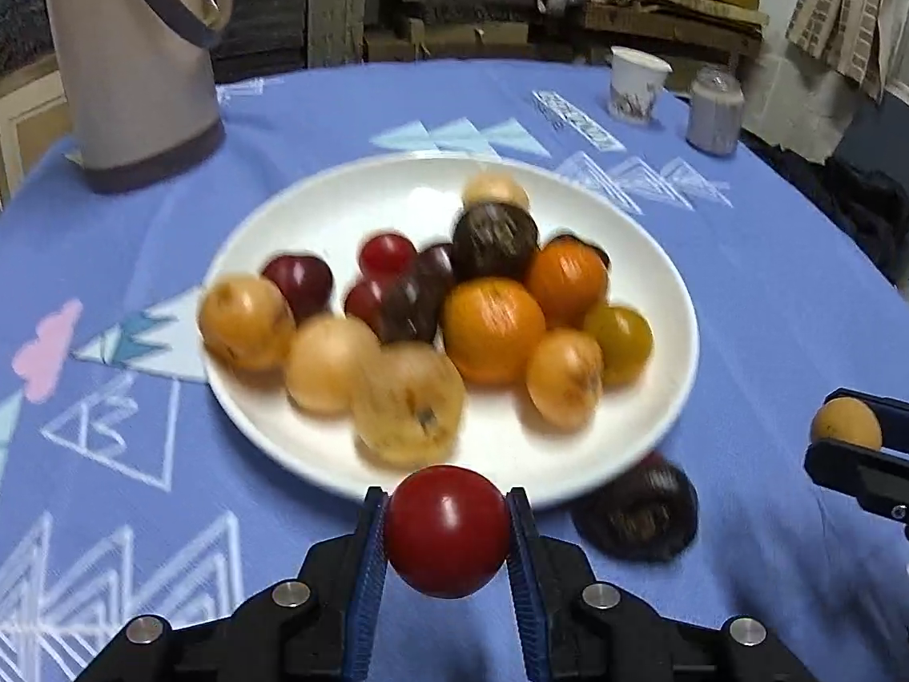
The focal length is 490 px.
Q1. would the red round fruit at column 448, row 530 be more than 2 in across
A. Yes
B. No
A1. B

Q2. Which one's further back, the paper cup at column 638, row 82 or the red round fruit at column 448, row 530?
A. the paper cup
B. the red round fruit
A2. A

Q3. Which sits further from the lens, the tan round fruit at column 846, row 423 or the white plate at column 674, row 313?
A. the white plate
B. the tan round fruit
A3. A

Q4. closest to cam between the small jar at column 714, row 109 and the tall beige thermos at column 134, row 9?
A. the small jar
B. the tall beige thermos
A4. B

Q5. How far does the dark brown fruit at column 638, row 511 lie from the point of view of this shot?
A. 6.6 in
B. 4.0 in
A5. A

